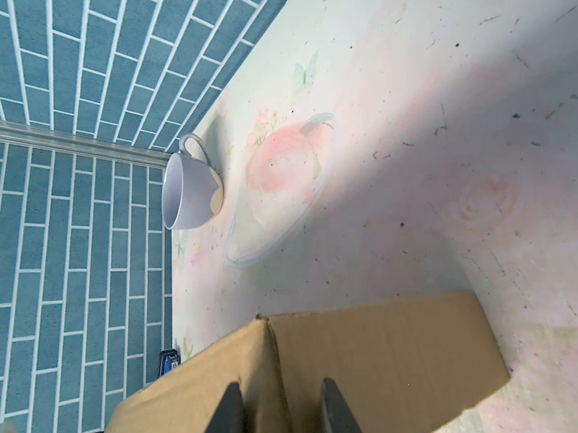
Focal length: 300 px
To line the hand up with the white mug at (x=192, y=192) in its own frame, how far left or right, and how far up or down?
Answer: 13.2 centimetres to the left and 8.3 centimetres down
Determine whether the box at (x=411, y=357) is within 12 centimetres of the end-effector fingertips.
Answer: yep
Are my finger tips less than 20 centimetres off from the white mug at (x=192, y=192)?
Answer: nope
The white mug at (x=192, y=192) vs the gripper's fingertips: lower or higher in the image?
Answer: higher
